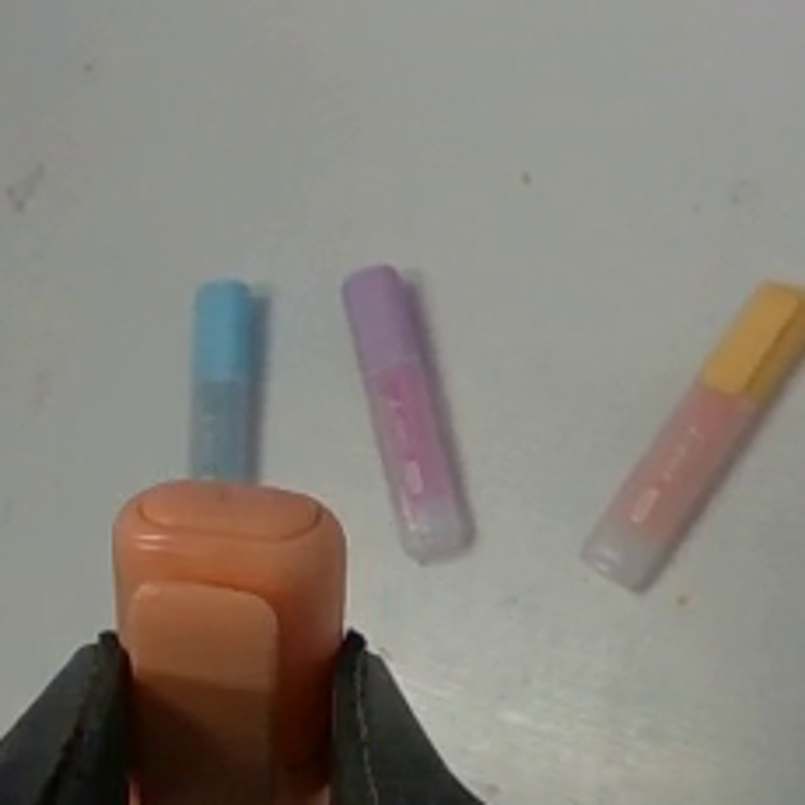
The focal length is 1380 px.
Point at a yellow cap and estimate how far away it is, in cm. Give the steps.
Pixel: (778, 327)
Opposite edges: (729, 394), (801, 291)
Apparent size = √((801 − 729)² + (394 − 291)²) = 126 px
Physical size ≈ 4.3 cm
Distance = focal length × physical size / apparent size = 1380 × 4.3 / 126 = 47.1 cm
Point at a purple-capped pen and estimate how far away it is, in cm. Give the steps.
Pixel: (379, 302)
Opposite edges: (370, 267), (442, 559)
Apparent size = √((442 − 370)² + (559 − 267)²) = 301 px
Physical size ≈ 11.9 cm
Distance = focal length × physical size / apparent size = 1380 × 11.9 / 301 = 54.6 cm
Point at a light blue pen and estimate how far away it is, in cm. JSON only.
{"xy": [225, 327], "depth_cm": 55.9}
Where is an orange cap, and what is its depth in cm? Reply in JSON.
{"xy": [225, 572], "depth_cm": 13.4}
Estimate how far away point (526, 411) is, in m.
0.511
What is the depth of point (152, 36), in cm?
64.8
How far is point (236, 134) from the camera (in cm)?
60.8
